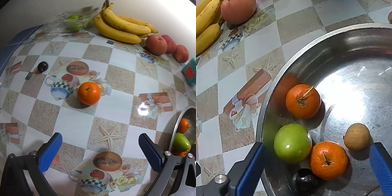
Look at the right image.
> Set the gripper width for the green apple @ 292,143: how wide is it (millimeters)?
Just about 36 millimeters.
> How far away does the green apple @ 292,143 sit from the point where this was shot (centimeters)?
13.8 centimeters, roughly.
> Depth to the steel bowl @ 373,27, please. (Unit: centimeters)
Roughly 16.8 centimeters from the viewpoint.
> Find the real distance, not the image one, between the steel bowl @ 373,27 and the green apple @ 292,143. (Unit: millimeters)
144 millimeters or so.
